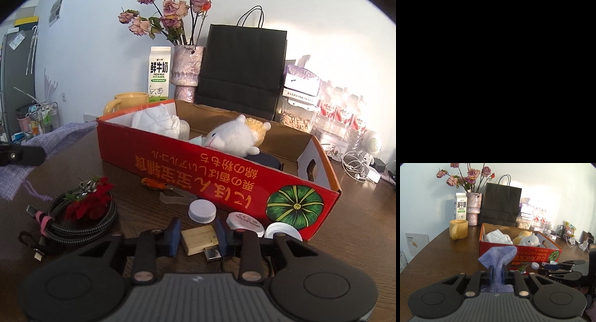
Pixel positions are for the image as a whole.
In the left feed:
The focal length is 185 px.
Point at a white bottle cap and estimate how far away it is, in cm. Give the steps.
Pixel: (202, 210)
Edge pixels: (189, 209), (215, 213)
Apparent size = √((215 - 189)² + (213 - 209)²) = 26 px
Physical size ≈ 2.9 cm
Depth = focal length × physical size / apparent size = 185 × 2.9 / 26 = 20.6 cm
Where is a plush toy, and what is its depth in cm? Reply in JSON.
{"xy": [232, 138], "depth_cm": 20.4}
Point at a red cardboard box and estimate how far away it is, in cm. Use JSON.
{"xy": [222, 168], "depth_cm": 18.0}
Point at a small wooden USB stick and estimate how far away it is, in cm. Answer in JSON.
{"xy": [201, 239], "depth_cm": 15.8}
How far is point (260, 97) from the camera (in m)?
0.48
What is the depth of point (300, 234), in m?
0.18
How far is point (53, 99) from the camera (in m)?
1.29
